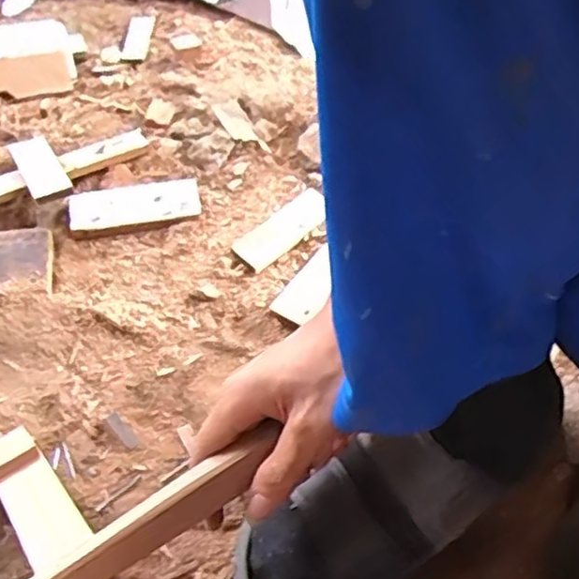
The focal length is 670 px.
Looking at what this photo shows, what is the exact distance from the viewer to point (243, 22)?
0.91 m

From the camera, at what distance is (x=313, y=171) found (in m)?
0.70

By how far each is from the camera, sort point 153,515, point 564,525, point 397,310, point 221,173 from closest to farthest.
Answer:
point 397,310 → point 153,515 → point 564,525 → point 221,173

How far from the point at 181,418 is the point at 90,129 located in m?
0.38

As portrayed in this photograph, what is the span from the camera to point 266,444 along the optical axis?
0.38 m

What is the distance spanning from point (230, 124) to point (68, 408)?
37.5cm

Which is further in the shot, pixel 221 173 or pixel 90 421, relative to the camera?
pixel 221 173

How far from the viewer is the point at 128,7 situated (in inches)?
37.90

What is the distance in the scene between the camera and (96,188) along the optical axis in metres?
0.67

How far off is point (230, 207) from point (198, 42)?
31.8cm

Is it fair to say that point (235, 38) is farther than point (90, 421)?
Yes

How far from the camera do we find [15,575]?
434 millimetres

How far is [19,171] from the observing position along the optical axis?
2.197 feet

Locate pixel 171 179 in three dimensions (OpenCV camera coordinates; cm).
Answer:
(-12.2, -11.3, 68.8)

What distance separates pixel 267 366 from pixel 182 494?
0.08m

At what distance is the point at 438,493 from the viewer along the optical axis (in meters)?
0.40

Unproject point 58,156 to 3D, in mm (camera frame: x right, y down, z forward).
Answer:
(-240, -139, 693)

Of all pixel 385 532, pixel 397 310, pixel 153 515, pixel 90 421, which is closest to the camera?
pixel 397 310

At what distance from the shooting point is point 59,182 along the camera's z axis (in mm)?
658

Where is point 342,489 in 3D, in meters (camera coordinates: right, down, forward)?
(0.033, 0.125, 0.418)

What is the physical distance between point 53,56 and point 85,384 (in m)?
0.50

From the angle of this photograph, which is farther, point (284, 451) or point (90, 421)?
point (90, 421)
